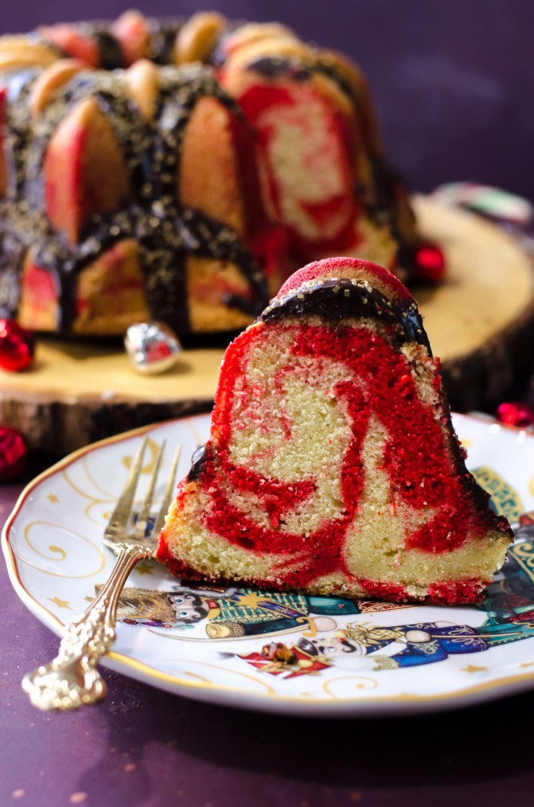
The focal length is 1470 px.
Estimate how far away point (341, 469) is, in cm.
43.5
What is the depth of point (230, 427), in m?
0.44
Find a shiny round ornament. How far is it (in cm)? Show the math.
Pixel: (151, 347)
Edges: (126, 331), (174, 362)
Size in the image = √((174 − 126)² + (362 − 331)²) = 57 px
True size ≈ 2.3 cm
Depth = focal length × true size / size in the image = 1470 × 2.3 / 57 = 59.3 cm
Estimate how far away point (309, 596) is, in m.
0.44
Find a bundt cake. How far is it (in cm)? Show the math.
Pixel: (335, 456)
Edges: (304, 269), (360, 596)
Size in the image = √((360 − 304)² + (596 − 269)²) = 332 px
True size ≈ 9.8 cm
Depth = focal length × true size / size in the image = 1470 × 9.8 / 332 = 43.4 cm
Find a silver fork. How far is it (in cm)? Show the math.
Pixel: (101, 611)
Edges: (53, 709), (165, 445)
Size in the image = √((165 − 53)² + (709 − 445)²) = 287 px
True size ≈ 7.5 cm
Depth = focal length × true size / size in the image = 1470 × 7.5 / 287 = 38.4 cm
